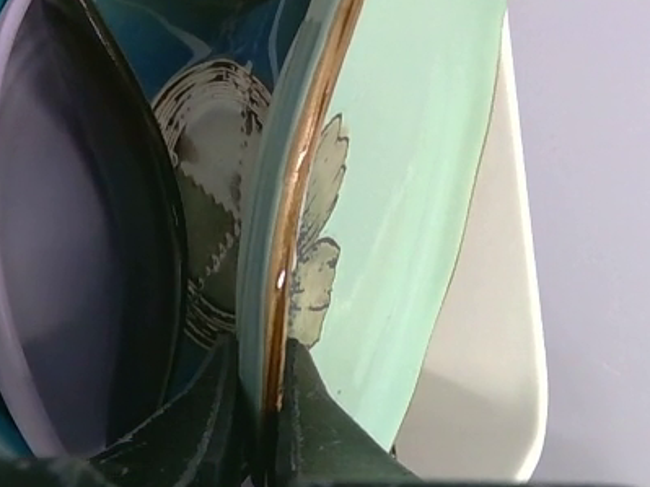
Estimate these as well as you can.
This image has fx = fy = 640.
Tell me the distance from the viewpoint to the spot at (2, 228). Answer: about 12.6 cm
Estimate how far from the lens the spot at (160, 183) is. Answer: about 14.6 cm
Which one is closer up, the spot at (191, 49) or the spot at (595, 206)? Answer: the spot at (191, 49)
At what distance from the camera does the spot at (456, 393) appear? Answer: about 35.6 cm
Please report the distance between the lens and the spot at (344, 261). Answer: about 17.8 cm
what's the real distance the spot at (344, 261) to the spot at (456, 393) Answer: about 20.6 cm
